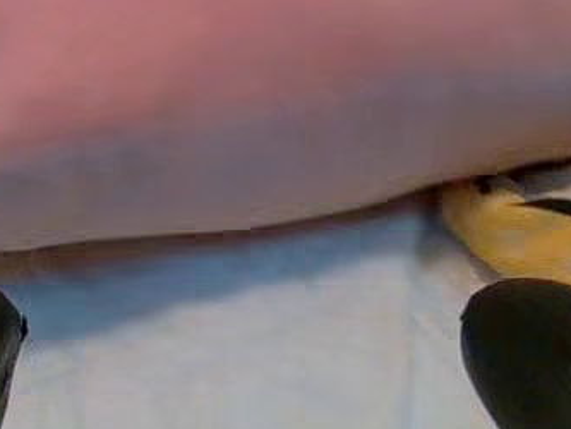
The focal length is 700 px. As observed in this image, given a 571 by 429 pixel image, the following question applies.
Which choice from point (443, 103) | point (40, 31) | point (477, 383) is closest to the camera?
point (477, 383)

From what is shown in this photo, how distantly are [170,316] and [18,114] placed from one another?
108 mm

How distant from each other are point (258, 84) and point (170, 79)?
3.1cm

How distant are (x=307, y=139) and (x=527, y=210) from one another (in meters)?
0.099

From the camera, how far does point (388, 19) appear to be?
25.4 cm

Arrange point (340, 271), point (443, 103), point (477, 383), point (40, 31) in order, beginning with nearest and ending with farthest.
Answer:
point (477, 383), point (40, 31), point (443, 103), point (340, 271)

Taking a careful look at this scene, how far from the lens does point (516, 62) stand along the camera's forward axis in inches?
10.82

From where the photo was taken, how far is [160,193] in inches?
10.18

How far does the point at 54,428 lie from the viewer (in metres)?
0.249

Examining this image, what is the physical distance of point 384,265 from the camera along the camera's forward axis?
1.048 feet

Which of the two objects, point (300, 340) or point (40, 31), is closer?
point (40, 31)

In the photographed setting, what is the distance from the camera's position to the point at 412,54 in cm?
25.9

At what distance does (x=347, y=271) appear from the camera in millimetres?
315

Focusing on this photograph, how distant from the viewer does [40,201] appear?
0.239m

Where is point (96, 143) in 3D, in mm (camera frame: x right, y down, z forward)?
(-65, -24, 234)

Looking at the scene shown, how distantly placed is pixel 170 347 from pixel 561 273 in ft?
0.514

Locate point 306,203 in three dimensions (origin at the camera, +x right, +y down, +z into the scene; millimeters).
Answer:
(8, -4, 294)

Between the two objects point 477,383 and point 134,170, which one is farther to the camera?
point 134,170

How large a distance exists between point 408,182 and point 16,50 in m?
0.169

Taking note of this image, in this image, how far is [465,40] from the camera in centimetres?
26.6

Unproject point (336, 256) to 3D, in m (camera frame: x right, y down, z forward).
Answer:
(0.023, 0.019, 0.323)

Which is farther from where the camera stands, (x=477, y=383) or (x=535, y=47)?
(x=535, y=47)

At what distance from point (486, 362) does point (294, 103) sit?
0.542ft
